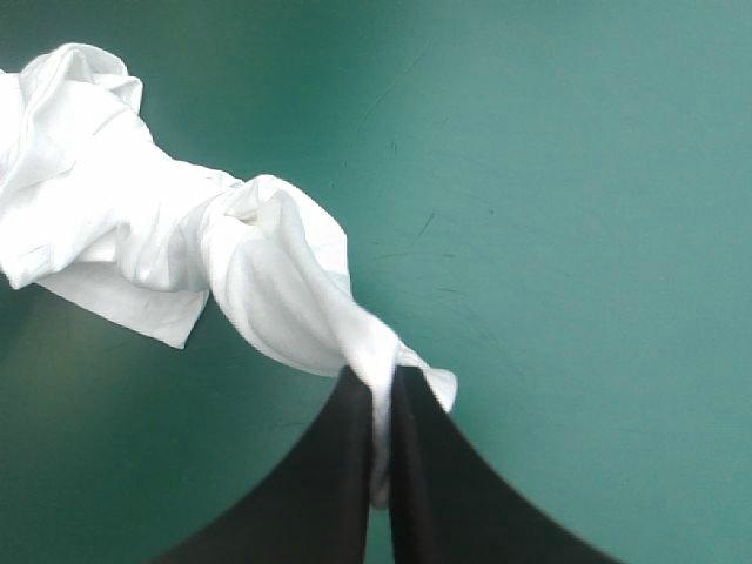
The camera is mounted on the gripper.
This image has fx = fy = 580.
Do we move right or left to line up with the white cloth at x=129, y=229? left
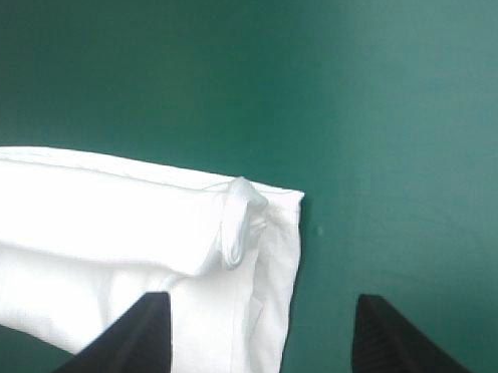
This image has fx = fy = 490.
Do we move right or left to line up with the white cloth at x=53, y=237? left
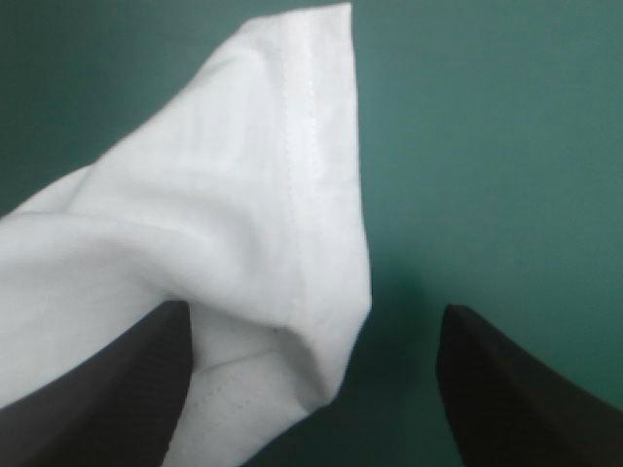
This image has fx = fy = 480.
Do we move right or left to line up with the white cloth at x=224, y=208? left
